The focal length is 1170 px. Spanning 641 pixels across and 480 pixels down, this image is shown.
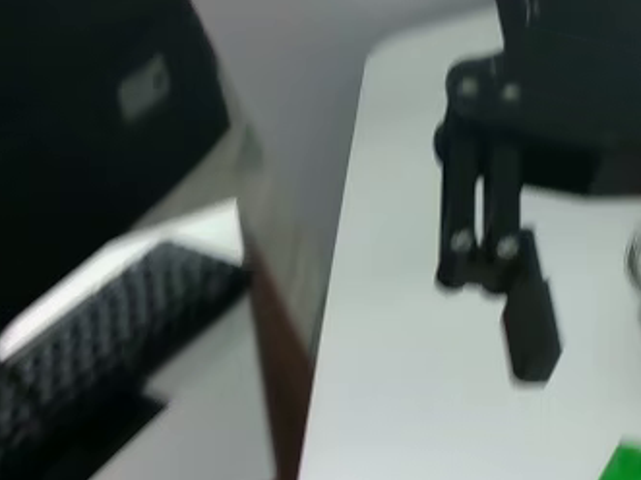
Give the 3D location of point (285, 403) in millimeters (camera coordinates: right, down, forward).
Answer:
(-26, 124, 891)

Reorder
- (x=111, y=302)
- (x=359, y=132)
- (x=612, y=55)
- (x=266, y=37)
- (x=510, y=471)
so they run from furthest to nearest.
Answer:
(x=111, y=302) > (x=266, y=37) > (x=359, y=132) > (x=510, y=471) > (x=612, y=55)

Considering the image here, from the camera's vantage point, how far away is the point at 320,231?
88.1cm

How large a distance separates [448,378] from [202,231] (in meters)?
0.58

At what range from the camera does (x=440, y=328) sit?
1.645ft

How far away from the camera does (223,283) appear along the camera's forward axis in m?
0.93

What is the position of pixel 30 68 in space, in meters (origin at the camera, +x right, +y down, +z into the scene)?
(-0.194, -0.115, 0.812)

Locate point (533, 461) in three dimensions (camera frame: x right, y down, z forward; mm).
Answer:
(77, 81, 422)

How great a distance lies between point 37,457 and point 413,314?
410 millimetres

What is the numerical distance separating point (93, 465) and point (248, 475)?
0.12 metres

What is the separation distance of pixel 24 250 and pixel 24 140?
0.08 m

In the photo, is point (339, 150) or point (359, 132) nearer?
point (359, 132)

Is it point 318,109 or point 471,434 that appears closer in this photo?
point 471,434

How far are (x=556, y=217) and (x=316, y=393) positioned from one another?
139mm

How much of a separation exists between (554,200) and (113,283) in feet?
1.68

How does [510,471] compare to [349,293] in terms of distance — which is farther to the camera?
[349,293]

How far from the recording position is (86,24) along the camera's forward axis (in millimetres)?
840

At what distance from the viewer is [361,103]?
0.69 m

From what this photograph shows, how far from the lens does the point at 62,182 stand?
85.2cm

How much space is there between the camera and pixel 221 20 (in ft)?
2.58

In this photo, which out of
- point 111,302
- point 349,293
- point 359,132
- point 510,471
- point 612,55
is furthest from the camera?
point 111,302

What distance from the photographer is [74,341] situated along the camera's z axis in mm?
914

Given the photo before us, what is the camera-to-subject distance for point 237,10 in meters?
0.78
